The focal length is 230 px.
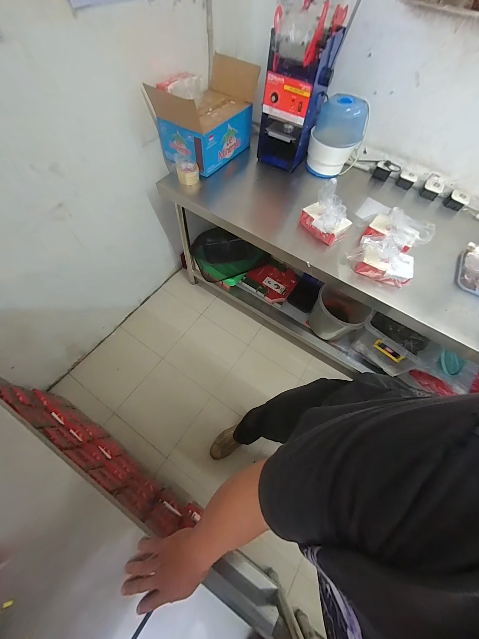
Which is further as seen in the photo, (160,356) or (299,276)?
(299,276)

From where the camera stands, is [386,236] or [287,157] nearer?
[386,236]

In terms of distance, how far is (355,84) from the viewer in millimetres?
1055

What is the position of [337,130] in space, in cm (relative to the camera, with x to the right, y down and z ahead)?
(44.4, -85.6, 106.2)

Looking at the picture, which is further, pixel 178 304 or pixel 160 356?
pixel 178 304

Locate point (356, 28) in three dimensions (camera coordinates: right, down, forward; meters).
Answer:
(0.470, -1.166, 0.940)

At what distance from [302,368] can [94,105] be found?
63.08 inches

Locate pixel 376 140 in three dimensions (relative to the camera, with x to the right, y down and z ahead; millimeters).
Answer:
(676, -887, 1158)

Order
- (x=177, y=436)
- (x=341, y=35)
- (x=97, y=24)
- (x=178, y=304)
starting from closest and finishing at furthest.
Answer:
(x=97, y=24)
(x=341, y=35)
(x=177, y=436)
(x=178, y=304)

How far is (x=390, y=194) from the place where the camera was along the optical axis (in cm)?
123.4

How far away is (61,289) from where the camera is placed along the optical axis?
3.718 feet

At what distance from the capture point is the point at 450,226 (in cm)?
116.9

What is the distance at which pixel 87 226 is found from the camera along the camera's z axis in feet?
3.511

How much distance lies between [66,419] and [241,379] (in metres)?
0.948

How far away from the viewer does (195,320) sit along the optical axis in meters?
1.618

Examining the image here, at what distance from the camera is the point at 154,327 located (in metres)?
1.538

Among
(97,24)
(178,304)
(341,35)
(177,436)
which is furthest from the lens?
(178,304)

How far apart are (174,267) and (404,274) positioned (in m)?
1.403

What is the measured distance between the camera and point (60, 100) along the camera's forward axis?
2.514ft

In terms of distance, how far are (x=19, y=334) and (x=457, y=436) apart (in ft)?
4.989

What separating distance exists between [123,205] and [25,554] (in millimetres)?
1291

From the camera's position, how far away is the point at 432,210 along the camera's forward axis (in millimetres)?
1183

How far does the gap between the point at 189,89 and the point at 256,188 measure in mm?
591
